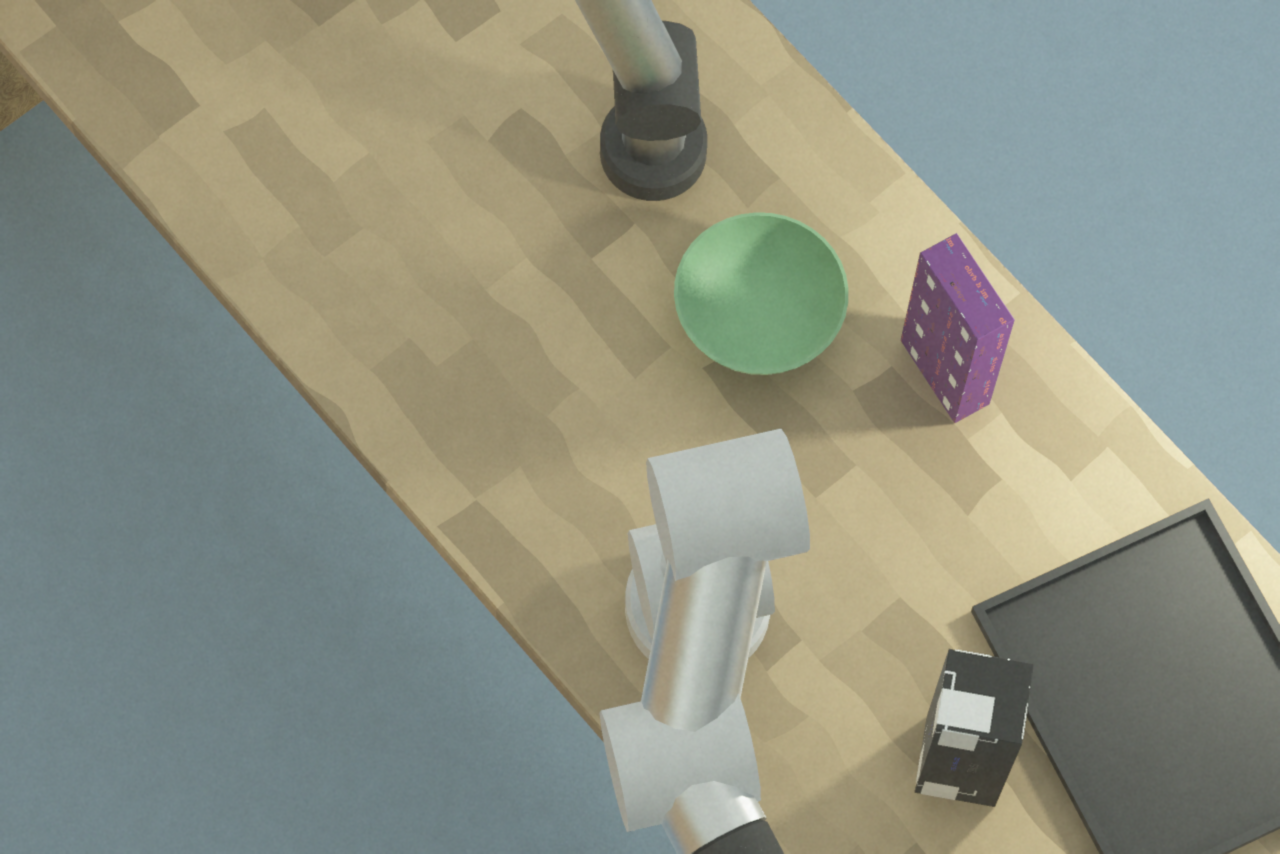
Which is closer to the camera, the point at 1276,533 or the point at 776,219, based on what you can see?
the point at 776,219

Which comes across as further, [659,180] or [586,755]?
[586,755]

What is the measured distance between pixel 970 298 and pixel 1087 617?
0.302 meters

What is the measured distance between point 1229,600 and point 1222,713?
0.098 meters

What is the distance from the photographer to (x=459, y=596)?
373.4cm

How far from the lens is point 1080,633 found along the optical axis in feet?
9.678

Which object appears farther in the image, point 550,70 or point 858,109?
point 858,109

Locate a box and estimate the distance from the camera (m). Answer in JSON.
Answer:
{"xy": [956, 327], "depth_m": 2.873}

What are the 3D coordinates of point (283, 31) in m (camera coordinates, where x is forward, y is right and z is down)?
(3.138, -0.315, -0.350)

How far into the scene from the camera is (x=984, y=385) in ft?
9.719

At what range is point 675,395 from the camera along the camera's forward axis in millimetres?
3022

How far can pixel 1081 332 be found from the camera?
3848 mm

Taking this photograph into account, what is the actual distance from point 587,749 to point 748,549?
116.8cm

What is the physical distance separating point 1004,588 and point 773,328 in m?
0.300

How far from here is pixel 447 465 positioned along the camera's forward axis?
2997 mm

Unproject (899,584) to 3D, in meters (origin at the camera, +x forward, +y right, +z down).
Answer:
(2.966, 0.217, 0.132)

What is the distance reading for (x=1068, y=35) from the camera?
3.973m

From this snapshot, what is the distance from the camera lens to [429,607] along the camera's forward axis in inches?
146.81
